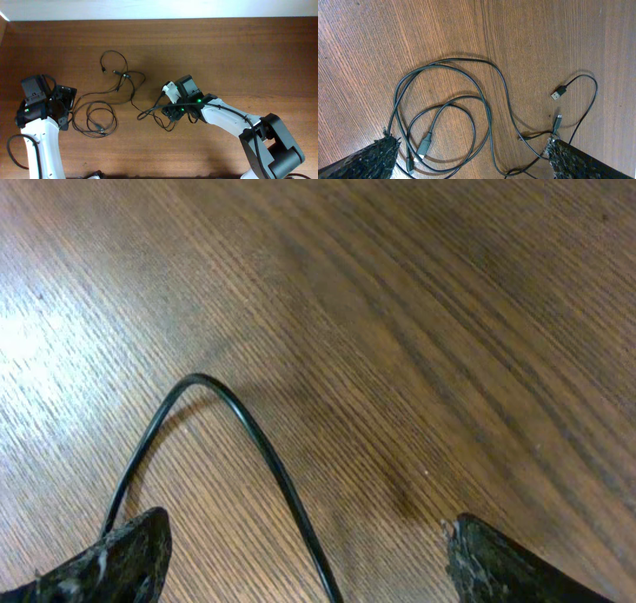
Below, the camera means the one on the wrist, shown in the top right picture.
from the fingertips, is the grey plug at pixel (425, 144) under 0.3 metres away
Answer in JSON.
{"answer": true}
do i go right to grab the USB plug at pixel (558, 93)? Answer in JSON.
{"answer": true}
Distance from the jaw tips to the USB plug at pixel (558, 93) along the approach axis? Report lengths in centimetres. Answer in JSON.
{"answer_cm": 20.8}
